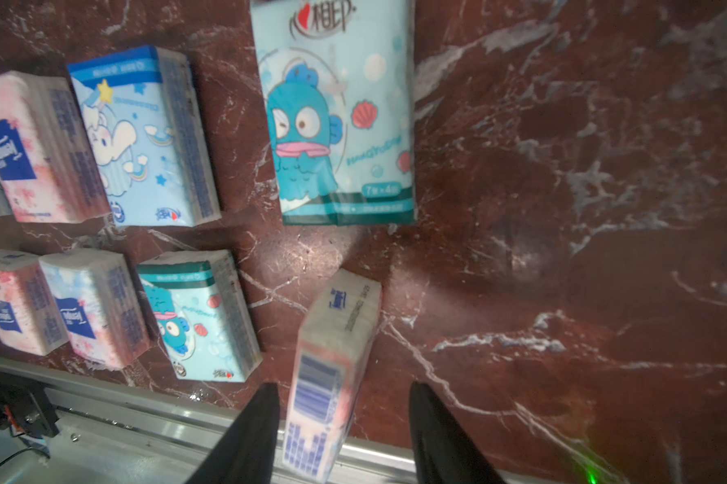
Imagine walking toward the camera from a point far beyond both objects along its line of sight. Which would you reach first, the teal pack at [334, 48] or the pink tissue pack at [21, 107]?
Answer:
the pink tissue pack
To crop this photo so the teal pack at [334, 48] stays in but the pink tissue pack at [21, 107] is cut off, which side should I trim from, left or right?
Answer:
left
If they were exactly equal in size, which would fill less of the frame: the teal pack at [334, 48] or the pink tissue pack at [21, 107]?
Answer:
the pink tissue pack
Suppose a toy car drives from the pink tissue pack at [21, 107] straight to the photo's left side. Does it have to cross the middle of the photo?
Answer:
no
